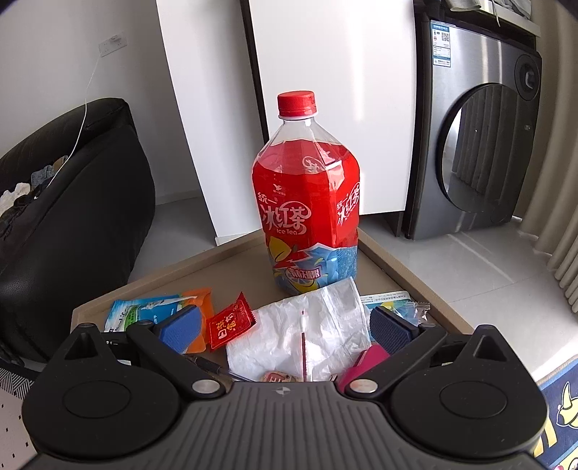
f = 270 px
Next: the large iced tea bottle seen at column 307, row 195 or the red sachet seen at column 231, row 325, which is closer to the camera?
In this photo, of the large iced tea bottle seen at column 307, row 195 and the red sachet seen at column 231, row 325, the one closer to the camera is the large iced tea bottle.

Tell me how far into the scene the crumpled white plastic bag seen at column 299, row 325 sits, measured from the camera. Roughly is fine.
The distance from the camera to the crumpled white plastic bag seen at column 299, row 325 is 25 cm.

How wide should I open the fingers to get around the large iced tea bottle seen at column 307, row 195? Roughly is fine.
Measured across, the large iced tea bottle seen at column 307, row 195 comes to 9 cm.

